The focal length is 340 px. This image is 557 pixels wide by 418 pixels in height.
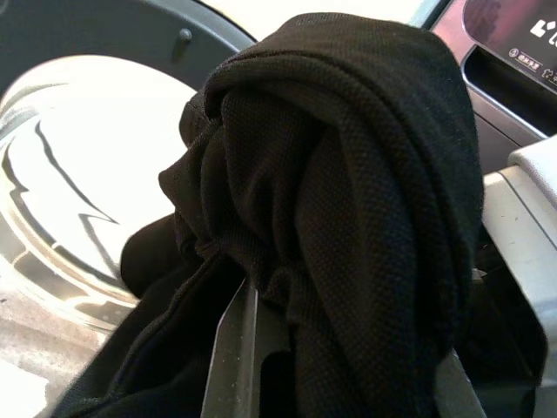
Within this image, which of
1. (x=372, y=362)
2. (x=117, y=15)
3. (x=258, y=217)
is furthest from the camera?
(x=117, y=15)

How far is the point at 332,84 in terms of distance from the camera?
70mm

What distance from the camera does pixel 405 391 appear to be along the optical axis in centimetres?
6.3

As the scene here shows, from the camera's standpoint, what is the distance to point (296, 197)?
8.2cm

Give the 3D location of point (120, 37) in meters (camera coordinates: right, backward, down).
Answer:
(-0.114, -0.250, -0.129)

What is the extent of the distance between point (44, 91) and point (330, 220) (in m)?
0.31

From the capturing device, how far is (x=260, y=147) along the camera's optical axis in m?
0.08

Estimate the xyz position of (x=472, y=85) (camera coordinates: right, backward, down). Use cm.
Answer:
(16.5, -28.2, -10.6)

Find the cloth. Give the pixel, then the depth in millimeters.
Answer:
(349, 192), 72 millimeters

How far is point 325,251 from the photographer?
73mm

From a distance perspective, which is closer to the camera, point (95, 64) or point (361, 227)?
point (361, 227)

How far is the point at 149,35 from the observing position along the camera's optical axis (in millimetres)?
248

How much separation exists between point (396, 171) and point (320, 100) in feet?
0.07

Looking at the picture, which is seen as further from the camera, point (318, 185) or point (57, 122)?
point (57, 122)

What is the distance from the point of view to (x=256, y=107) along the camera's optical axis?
0.08m

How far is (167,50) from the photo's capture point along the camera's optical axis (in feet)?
0.83

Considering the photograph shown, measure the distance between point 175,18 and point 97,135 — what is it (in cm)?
13.5
